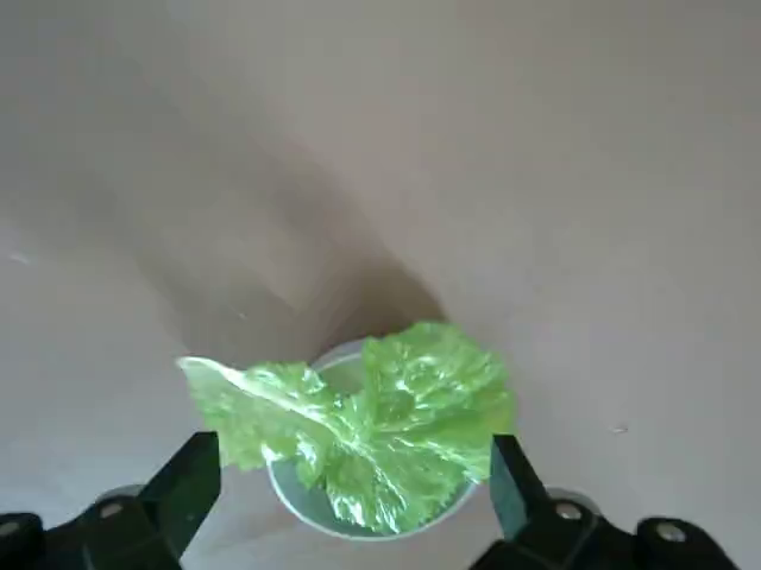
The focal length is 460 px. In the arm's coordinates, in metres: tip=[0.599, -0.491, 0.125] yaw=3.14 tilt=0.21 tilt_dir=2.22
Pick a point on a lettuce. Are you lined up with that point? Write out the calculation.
Lettuce: at (369, 416)
Going straight down, the gripper lands at: (345, 315)
Error right in the image ≈ 0.008 m
Error up in the image ≈ -0.023 m
Image right, in the arm's axes = (cos(yaw), sin(yaw)) = (cos(3.14), sin(3.14)) = (-1.000, 0.002)
Image up, in the arm's axes = (-sin(yaw), cos(yaw)) = (-0.002, -1.000)
Move = error right × image right + error up × image up = 0.008 × (-1.000, 0.002) + (-0.023) × (-0.002, -1.000) = (-0.008, 0.023) m
Goal = tip + move = (0.599, -0.491) + (-0.008, 0.023) = (0.591, -0.468) m
Length of the move = √((-0.008)² + 0.023²) = 0.024 m
Lined up (within 0.02 m)? 0.024 ≥ 0.02, so no
